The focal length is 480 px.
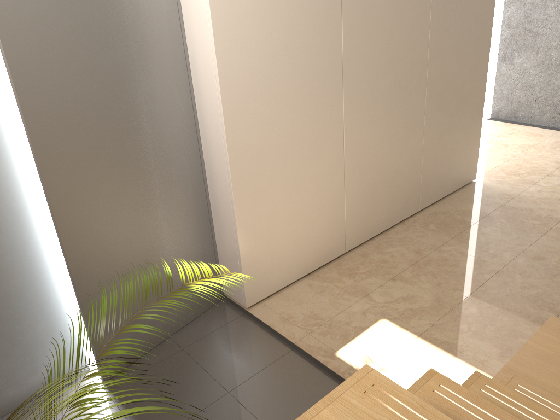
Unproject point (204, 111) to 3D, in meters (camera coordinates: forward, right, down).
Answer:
(2.29, -0.36, -0.46)

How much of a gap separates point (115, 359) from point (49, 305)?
405 millimetres

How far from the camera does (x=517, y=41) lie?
5.13 meters

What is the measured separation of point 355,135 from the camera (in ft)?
9.31

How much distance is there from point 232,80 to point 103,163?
2.17 feet

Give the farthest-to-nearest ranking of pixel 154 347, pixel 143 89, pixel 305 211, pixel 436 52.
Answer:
pixel 436 52 → pixel 305 211 → pixel 154 347 → pixel 143 89

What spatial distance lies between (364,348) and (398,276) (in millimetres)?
650

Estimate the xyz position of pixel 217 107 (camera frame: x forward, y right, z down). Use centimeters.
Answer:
(220, -28, -47)

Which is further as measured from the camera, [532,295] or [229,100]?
[532,295]

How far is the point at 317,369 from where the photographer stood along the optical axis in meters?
2.25

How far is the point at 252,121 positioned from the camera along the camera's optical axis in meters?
2.31

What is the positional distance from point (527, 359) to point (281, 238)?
1.30 m

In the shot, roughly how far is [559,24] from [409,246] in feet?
10.7

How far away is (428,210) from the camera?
358 cm

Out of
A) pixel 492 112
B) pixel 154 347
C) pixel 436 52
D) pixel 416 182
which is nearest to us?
pixel 154 347

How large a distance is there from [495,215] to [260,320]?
192cm

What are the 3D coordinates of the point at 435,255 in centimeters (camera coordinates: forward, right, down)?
(302, 97, 28)

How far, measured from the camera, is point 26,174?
192cm

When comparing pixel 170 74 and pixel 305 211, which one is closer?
pixel 170 74

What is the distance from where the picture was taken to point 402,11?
280 cm

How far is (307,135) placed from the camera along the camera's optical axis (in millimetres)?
2575

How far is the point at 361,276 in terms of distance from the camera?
2.86 m

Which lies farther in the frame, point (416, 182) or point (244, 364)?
point (416, 182)
